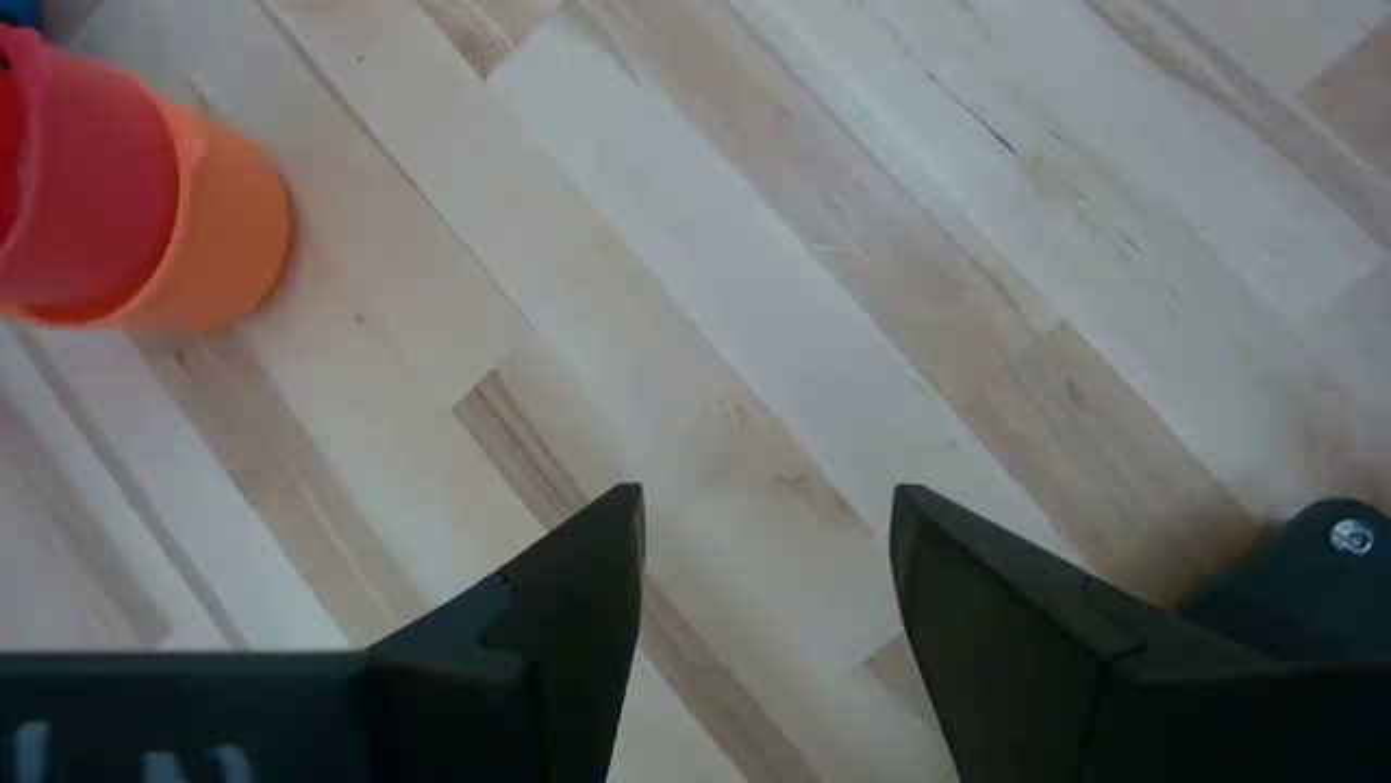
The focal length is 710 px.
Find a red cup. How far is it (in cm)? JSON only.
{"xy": [90, 172], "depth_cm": 19.1}
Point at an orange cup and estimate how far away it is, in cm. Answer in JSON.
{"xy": [220, 268], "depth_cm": 23.9}
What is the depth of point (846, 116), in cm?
22.8
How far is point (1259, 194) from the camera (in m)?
0.203
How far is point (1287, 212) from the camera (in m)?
0.202
